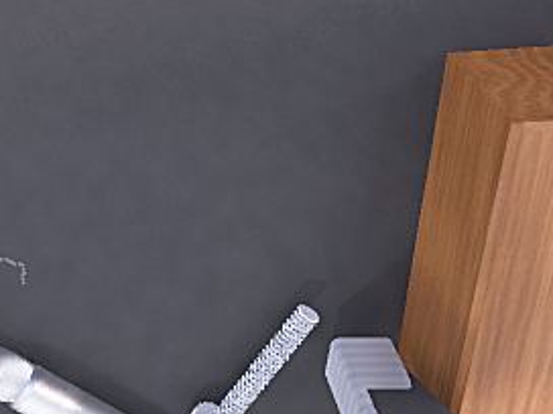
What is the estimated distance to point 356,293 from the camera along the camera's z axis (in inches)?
6.44

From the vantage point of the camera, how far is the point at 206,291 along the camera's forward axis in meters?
0.157

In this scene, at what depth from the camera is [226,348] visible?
0.539ft

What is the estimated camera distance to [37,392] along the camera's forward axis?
0.152 metres

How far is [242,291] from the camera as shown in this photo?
0.521 ft

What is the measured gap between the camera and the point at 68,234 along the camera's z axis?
0.480ft

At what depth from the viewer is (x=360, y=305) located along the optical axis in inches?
6.50

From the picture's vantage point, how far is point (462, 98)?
139mm

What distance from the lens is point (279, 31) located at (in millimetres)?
137
